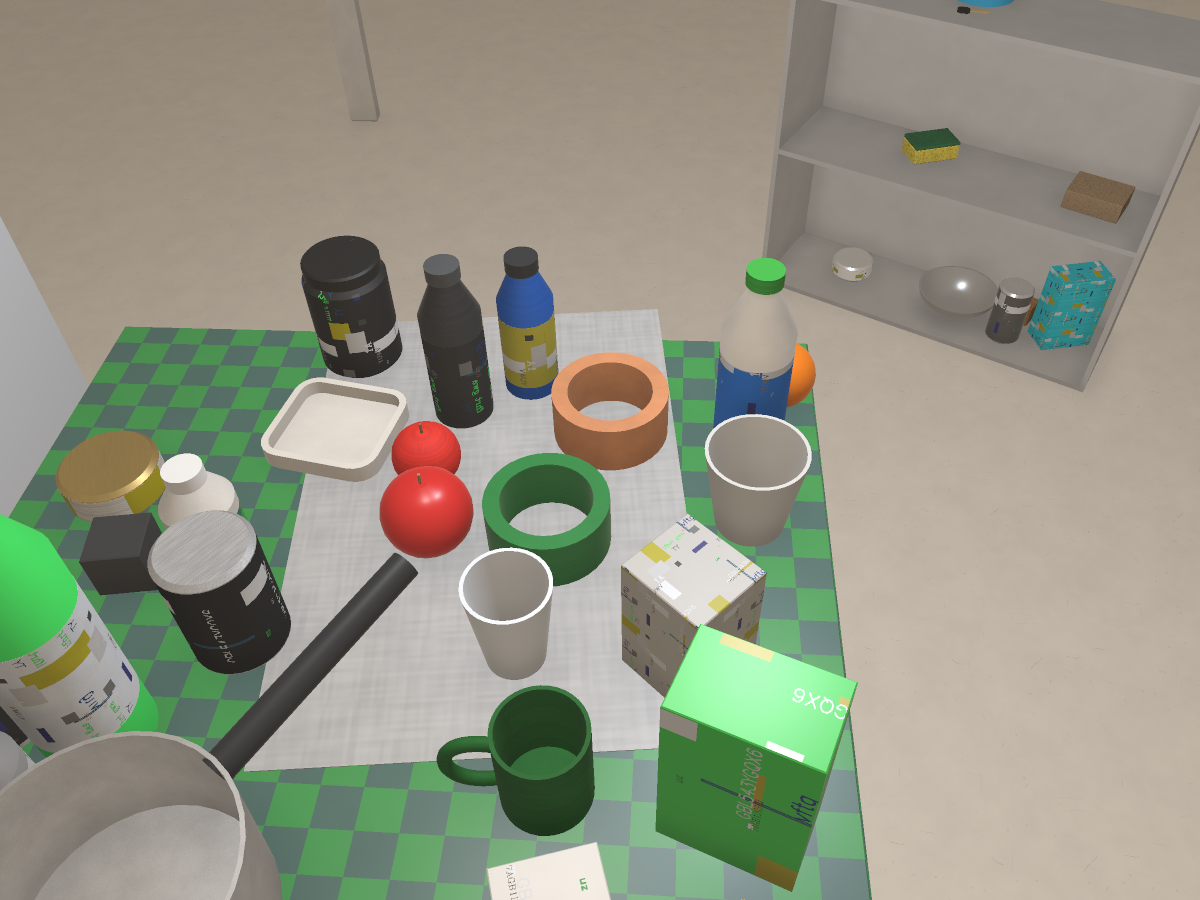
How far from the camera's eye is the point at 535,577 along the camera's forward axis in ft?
2.417

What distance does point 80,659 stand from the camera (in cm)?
63.8

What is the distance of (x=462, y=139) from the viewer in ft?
8.800

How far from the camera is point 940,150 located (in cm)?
193.4

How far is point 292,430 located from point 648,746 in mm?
451

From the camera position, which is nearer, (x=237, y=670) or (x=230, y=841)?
(x=230, y=841)

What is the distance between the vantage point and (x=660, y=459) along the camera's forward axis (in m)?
0.908

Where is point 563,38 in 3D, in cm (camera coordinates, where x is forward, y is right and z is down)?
(309.1, -11.1, -125.2)

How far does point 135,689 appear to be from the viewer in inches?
27.73

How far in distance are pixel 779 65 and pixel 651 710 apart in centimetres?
260.0

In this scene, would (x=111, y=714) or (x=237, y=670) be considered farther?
(x=237, y=670)

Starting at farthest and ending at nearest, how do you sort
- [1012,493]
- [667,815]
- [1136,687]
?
[1012,493] → [1136,687] → [667,815]

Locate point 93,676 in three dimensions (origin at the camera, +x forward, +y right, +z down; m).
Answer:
(0.653, -0.326, 0.146)

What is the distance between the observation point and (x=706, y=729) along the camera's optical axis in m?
0.552

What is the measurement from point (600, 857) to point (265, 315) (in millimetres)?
1788

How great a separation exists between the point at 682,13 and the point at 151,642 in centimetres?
291.5

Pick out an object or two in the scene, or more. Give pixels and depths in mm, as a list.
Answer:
- box (747, 753): 550 mm
- cup (759, 465): 854 mm

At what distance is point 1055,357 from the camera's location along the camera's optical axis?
6.609 ft
